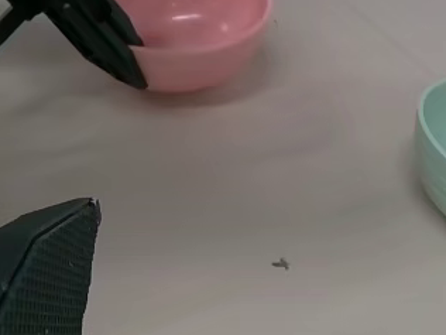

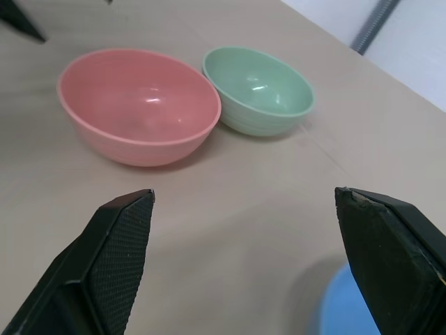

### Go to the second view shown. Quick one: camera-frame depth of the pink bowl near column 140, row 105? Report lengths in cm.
approximately 29.6 centimeters

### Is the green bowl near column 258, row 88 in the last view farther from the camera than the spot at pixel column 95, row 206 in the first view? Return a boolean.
true

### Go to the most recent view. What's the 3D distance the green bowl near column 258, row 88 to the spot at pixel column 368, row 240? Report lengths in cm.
approximately 32.8 centimeters

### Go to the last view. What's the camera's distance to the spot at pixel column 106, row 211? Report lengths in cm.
approximately 7.5 centimeters

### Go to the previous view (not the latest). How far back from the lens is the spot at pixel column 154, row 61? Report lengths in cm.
approximately 34.2 centimeters

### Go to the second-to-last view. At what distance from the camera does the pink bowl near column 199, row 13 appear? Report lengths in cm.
approximately 43.2 centimeters

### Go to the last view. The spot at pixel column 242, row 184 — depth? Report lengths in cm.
approximately 27.6 centimeters

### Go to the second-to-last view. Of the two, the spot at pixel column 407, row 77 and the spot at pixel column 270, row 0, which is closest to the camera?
the spot at pixel column 270, row 0

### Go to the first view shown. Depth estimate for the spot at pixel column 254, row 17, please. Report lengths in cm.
approximately 40.3 centimeters

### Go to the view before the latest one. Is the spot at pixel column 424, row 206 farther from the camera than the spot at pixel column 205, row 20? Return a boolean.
false

